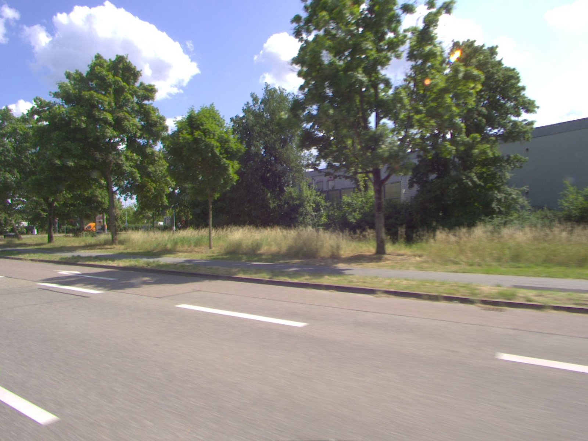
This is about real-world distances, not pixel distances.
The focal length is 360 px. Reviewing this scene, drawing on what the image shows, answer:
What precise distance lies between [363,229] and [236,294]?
1910cm

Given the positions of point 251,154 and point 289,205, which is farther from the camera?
point 251,154

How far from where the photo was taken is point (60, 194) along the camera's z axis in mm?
27178

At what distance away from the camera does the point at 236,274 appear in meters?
11.8

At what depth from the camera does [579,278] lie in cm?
925

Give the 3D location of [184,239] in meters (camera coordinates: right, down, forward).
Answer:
(-6.71, 1.14, 22.66)

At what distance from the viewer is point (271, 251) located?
1776 centimetres

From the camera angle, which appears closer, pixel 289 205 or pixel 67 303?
pixel 67 303

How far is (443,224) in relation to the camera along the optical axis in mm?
22809

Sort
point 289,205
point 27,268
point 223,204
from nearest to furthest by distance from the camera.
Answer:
point 27,268 < point 289,205 < point 223,204

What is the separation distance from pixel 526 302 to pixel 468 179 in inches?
636

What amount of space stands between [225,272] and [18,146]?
2696cm

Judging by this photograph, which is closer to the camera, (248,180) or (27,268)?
(27,268)

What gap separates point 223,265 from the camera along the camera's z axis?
47.9ft

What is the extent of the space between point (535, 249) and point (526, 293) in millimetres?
5411

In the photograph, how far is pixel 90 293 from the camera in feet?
30.4

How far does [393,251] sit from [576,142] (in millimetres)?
22034

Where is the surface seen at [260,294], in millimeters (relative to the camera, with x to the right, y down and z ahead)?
(-837, 1761, 9015)

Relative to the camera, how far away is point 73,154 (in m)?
23.5

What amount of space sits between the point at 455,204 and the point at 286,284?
58.6 ft

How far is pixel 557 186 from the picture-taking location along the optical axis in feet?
94.8

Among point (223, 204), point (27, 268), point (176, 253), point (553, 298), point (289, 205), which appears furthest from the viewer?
point (223, 204)

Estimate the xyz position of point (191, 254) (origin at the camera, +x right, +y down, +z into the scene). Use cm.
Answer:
(-527, 169, 1901)
